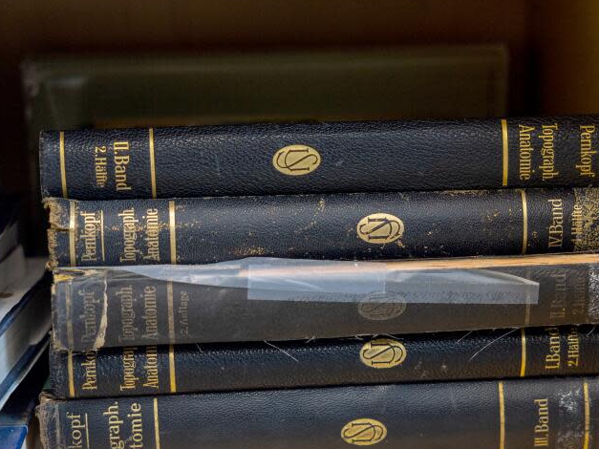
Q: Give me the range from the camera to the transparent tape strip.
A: 0.605 m.
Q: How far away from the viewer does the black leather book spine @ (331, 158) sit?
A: Its depth is about 0.616 m.
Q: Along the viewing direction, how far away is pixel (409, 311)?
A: I'd say 0.612 m.
